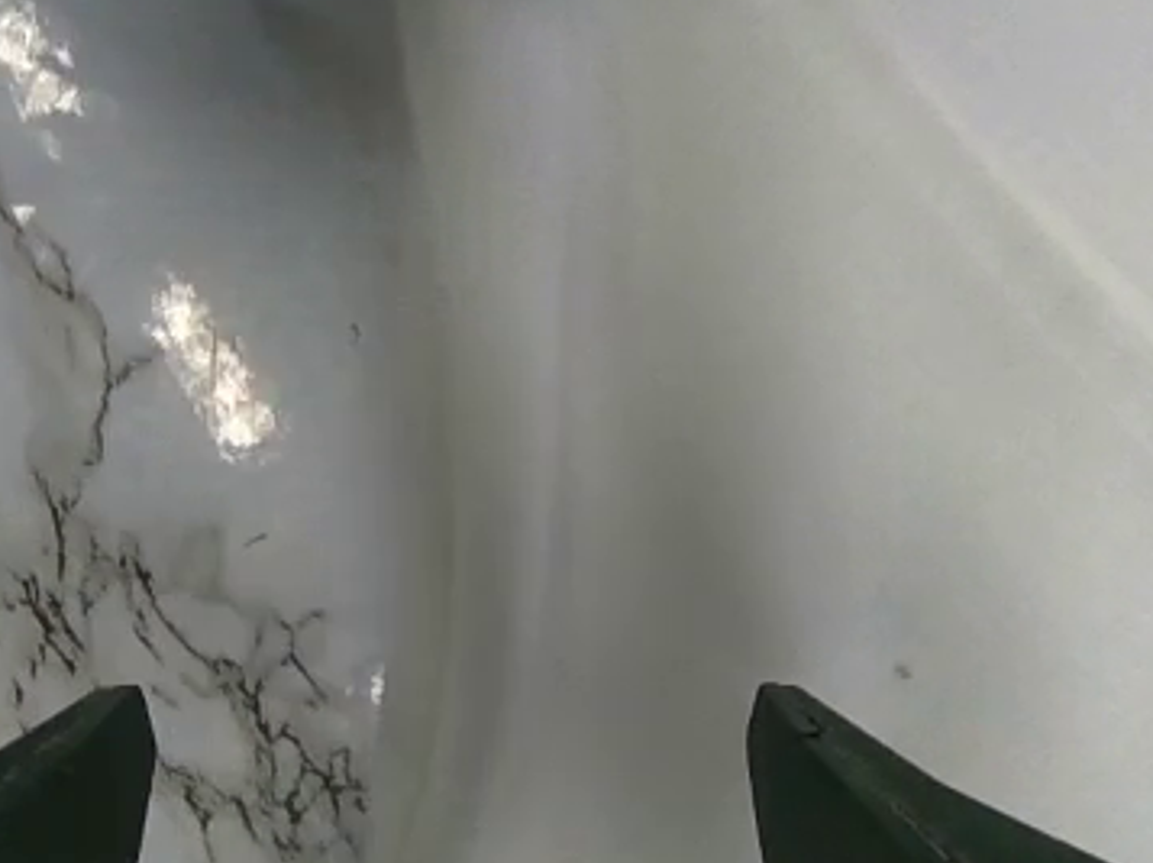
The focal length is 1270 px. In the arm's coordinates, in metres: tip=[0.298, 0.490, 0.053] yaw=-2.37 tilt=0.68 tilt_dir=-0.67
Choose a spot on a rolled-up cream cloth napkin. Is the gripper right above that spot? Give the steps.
Rolled-up cream cloth napkin: at (973, 250)
Spot straight below the gripper: (472, 654)
Error right in the picture ~ 0.064 m
Error up in the picture ~ 0.054 m
Picture right, in the arm's axes = (cos(yaw), sin(yaw)) = (cos(-2.37), sin(-2.37)) = (-0.717, -0.697)
Picture up, in the arm's axes = (-sin(yaw), cos(yaw)) = (0.697, -0.717)
Move = error right * picture right + error up * picture up = 0.064 * (-0.717, -0.697) + 0.054 * (0.697, -0.717) = (-0.008, -0.083) m
New position = tip + move = (0.298, 0.490) + (-0.008, -0.083) = (0.290, 0.407) m
Length of the move = sqrt((-0.008)**2 + (-0.083)**2) = 0.083 m
Lined up (within 0.02 m)? 0.083 >= 0.02, so no
